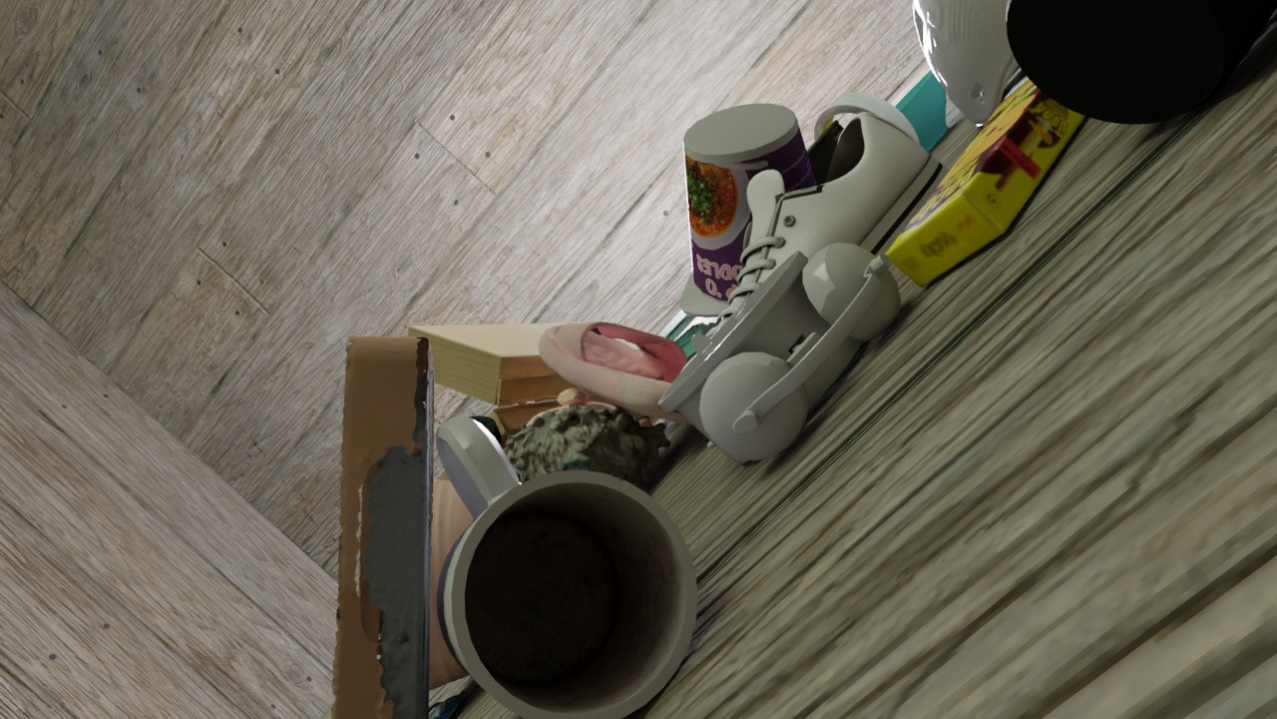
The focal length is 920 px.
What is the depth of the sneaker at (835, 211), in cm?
59.2
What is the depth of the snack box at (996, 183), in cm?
43.4
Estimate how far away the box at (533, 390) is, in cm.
89.7
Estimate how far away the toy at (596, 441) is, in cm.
71.4
